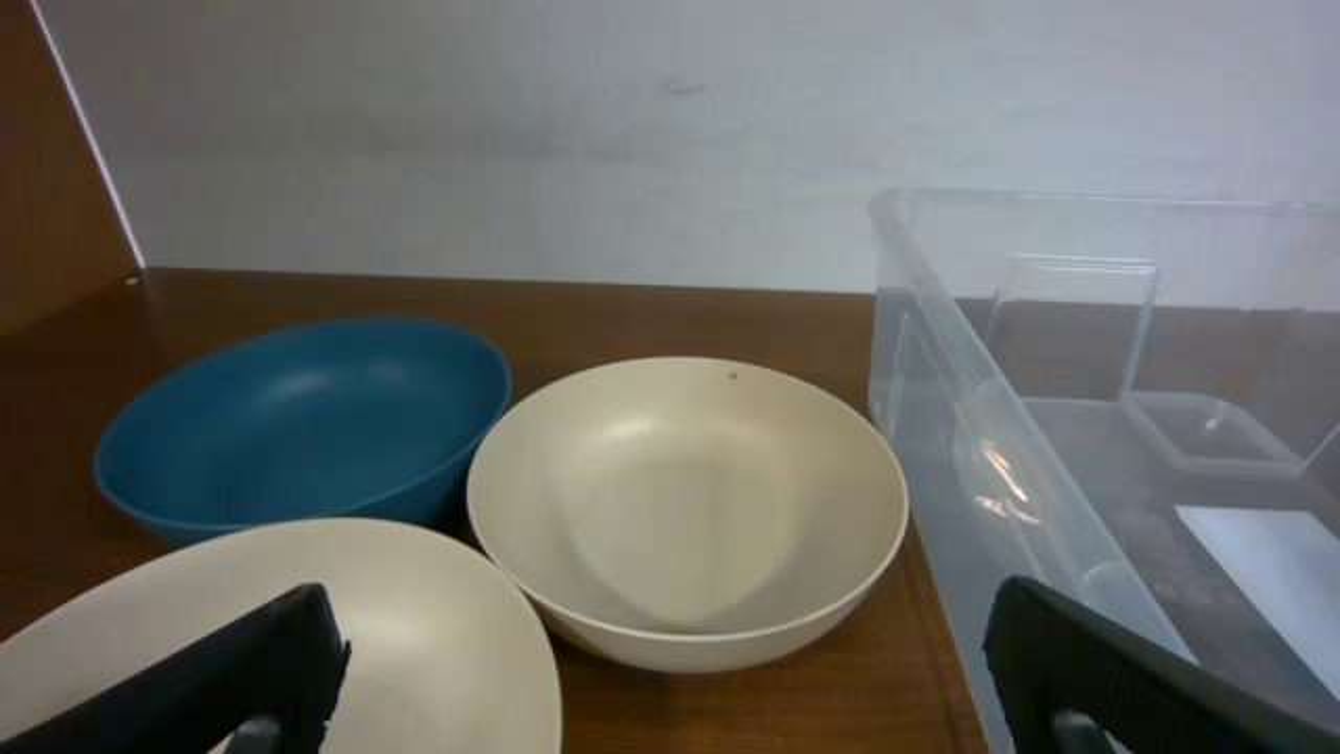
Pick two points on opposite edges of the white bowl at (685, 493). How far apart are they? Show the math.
True size ≈ 18.4 cm
Edges: (472, 515), (907, 515)
Apparent size = 907 - 472 = 435 px
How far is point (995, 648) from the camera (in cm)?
9.5
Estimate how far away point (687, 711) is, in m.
0.264
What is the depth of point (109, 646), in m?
0.238
